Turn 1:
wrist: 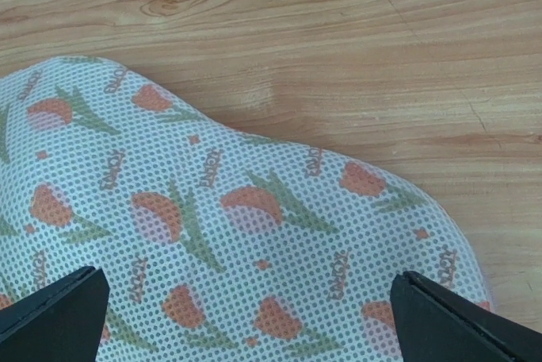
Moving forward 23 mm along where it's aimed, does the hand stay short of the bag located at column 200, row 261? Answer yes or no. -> yes
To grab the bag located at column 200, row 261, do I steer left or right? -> left
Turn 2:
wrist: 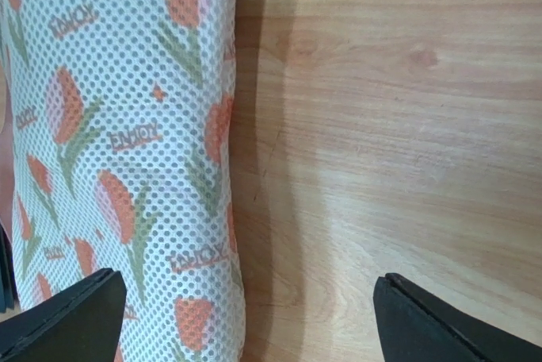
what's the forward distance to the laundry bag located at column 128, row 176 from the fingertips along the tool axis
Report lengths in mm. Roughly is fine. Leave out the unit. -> 53
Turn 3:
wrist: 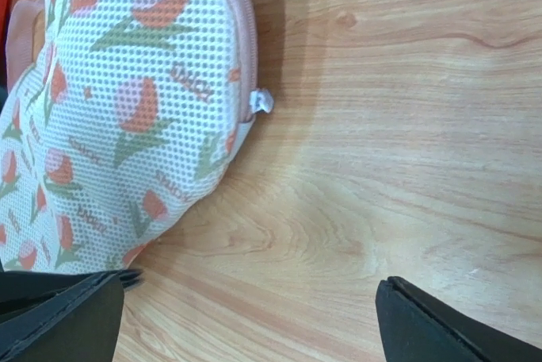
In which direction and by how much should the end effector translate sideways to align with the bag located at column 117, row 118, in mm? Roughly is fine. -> 60 left
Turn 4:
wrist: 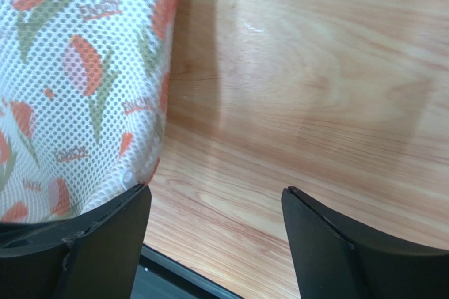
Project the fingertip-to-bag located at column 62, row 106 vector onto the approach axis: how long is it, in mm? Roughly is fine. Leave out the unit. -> 37
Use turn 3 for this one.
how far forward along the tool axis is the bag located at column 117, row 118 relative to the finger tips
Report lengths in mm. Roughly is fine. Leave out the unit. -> 105
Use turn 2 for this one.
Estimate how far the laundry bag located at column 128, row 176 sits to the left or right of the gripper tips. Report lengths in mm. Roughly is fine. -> 44 left
